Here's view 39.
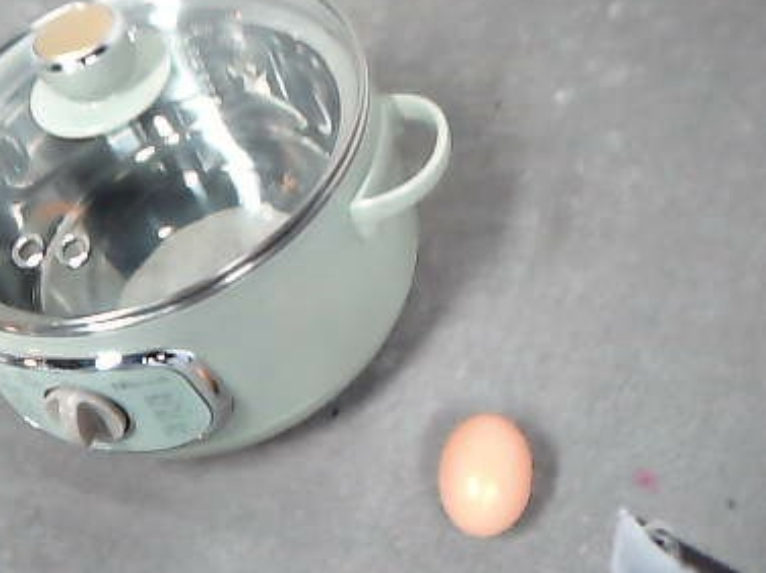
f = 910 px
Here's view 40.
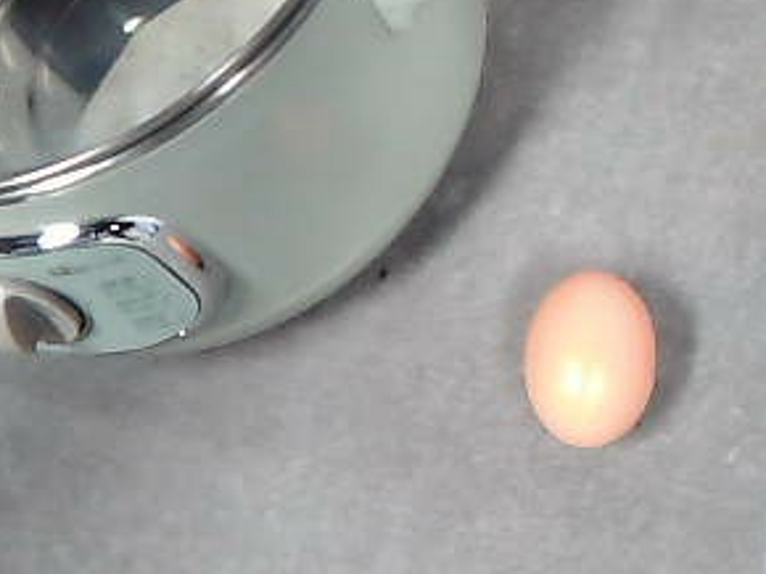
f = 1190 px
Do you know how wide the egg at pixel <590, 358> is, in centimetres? Around 4.2 cm, I'd say.
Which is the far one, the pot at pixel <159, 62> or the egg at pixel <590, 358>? the pot
